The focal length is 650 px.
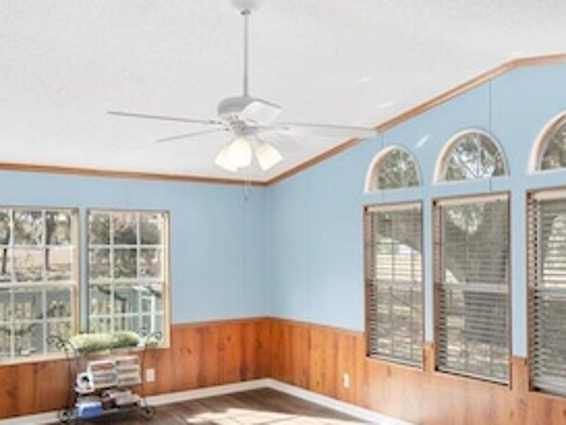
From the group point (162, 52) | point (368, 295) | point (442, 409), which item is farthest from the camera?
point (368, 295)

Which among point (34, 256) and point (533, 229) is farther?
point (34, 256)

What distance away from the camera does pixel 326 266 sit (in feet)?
21.7

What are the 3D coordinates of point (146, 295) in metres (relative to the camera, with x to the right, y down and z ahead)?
(-1.39, 0.88, 7.06)

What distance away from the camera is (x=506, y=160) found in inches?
183

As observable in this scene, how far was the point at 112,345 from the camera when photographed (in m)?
6.34

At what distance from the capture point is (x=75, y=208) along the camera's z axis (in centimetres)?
667

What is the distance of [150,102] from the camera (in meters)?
5.02

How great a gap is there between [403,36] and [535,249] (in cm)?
178

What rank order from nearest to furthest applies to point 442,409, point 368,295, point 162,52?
1. point 162,52
2. point 442,409
3. point 368,295

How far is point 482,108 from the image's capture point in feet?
16.1

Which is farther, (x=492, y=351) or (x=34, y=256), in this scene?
(x=34, y=256)

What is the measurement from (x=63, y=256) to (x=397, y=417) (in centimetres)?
353

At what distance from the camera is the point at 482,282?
486 centimetres

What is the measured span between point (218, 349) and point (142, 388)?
2.96 ft

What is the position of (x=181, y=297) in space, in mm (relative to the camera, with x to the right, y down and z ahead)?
(-1046, 919, 7146)

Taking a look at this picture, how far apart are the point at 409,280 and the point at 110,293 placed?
3.09m

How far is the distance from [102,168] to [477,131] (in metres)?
3.74

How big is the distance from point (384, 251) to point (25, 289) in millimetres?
3353

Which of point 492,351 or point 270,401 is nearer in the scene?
point 492,351

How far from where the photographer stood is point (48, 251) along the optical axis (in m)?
6.56

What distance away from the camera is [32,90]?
4.72 metres

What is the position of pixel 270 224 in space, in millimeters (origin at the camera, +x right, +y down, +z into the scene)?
(-112, 155, 7705)
